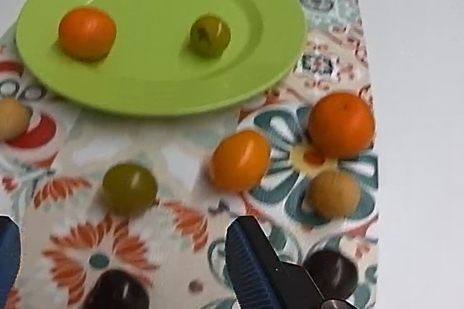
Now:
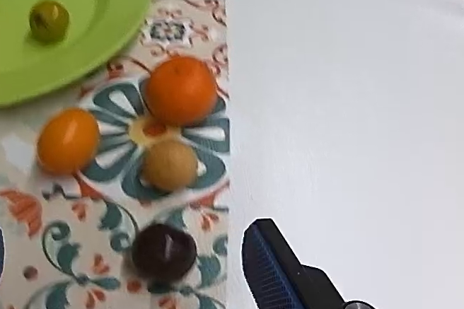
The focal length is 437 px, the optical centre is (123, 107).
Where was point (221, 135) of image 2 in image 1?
[371, 171]
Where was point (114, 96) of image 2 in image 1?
[274, 121]
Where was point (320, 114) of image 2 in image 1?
[450, 162]
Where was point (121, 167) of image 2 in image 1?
[285, 192]
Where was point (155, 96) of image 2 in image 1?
[322, 127]
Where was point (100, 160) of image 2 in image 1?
[264, 182]
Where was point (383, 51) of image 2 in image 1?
out of view
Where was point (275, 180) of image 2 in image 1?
[415, 219]
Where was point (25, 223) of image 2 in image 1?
[190, 237]
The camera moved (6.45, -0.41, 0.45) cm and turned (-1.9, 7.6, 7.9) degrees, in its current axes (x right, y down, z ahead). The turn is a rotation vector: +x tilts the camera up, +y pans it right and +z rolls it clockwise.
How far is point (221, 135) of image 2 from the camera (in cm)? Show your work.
In image 1: (371, 171)
Lens distortion: too large to triangulate
Depth ≈ 24.4 cm
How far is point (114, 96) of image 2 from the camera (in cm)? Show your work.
In image 1: (274, 121)
Lens distortion: too large to triangulate
Depth ≈ 27.0 cm
